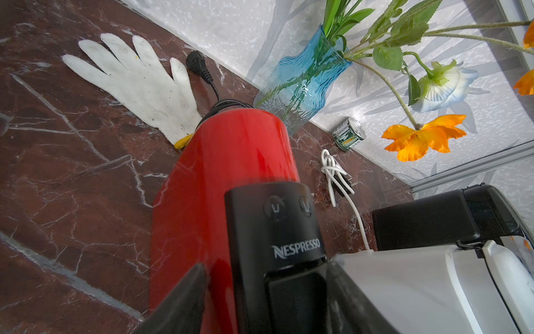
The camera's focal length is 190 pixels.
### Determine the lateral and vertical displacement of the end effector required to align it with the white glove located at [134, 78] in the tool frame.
Left: 0.209m, up: 0.070m

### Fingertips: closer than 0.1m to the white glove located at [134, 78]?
No

